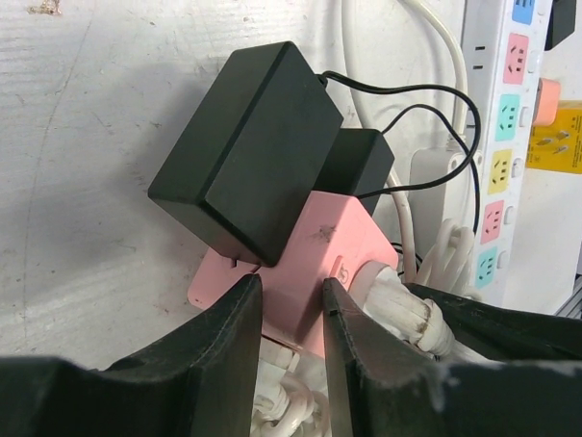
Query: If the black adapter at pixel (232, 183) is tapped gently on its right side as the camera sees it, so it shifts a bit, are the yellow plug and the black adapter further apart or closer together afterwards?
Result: further apart
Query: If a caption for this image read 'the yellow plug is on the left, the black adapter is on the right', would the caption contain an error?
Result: yes
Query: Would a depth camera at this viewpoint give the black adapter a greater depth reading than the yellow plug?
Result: no
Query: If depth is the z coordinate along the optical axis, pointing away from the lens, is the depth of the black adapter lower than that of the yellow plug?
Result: yes
